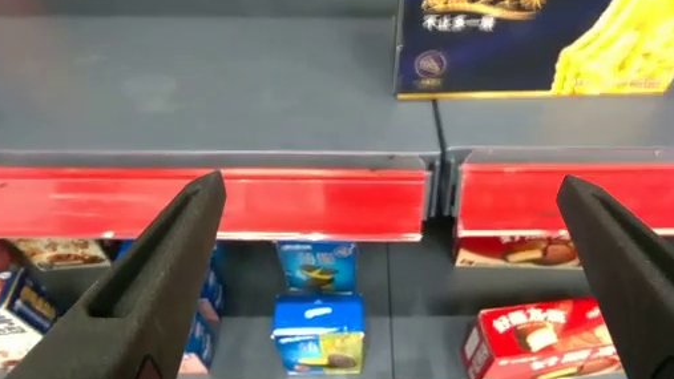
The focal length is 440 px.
> For my depth test, please say which of point (363, 89) and point (108, 349) is the farther object. Tell me briefly.
Point (363, 89), by depth.
> Find the distance between point (103, 176) and point (646, 124). Measure in centimetres. Answer in a sentence.
It comes to 28.9 centimeters.
> is point (103, 176) further away than 10 centimeters from cam
Reply YES or NO.
YES
> From the camera, how far is point (323, 186)? Measure in centimetres. Tell me briefly.
Around 22.4 centimeters.
> What's the camera depth reading for point (646, 124)? Measure in centimetres. Tell me briefly.
Approximately 22.5 centimeters.
> Which has the larger distance to the camera, point (432, 209) or point (166, 19)? Answer in a sentence.
I think point (166, 19).
